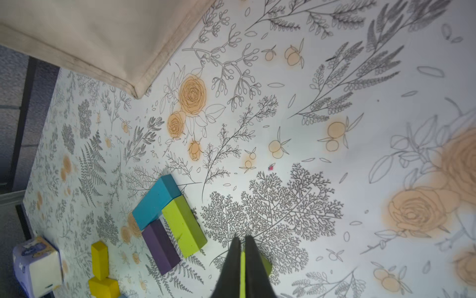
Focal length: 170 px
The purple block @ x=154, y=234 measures 3.2 cm across.
